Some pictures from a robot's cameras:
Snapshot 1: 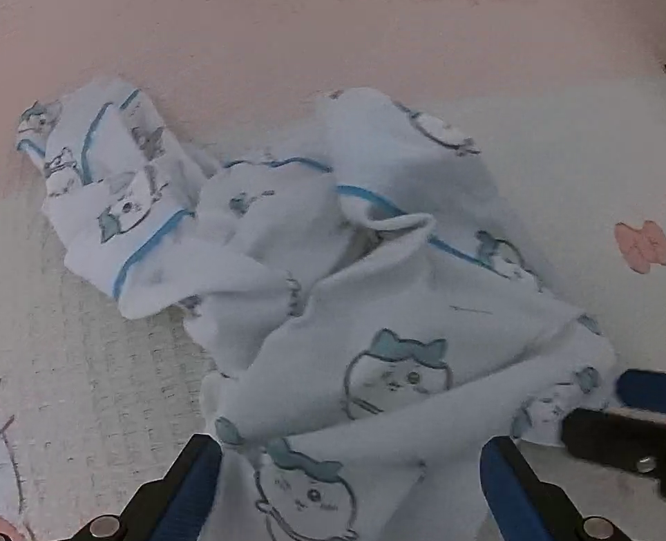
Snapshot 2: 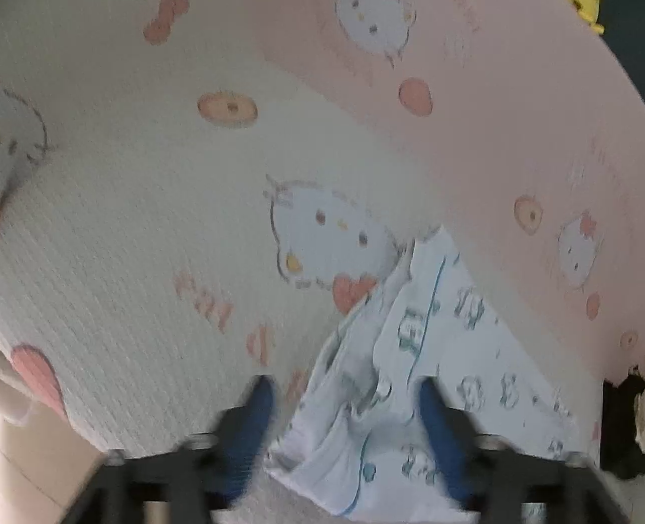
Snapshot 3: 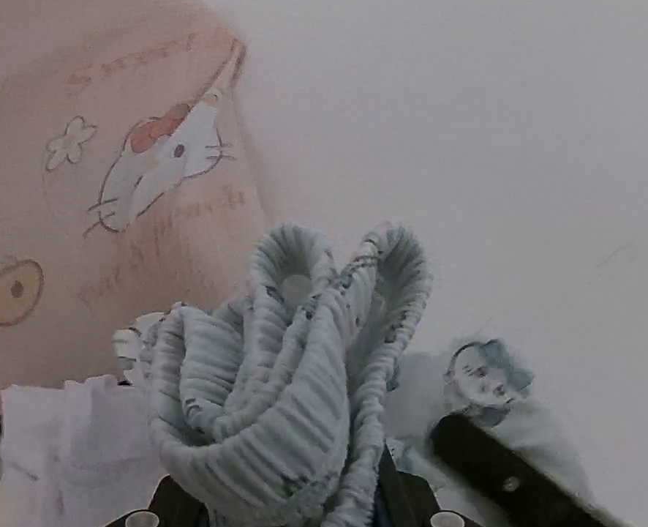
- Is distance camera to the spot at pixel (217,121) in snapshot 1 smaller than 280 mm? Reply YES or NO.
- YES
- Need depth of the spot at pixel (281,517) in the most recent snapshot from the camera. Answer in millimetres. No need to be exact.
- Roughly 76 mm from the viewpoint.
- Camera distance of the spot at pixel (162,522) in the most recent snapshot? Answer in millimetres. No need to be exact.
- Approximately 72 mm.
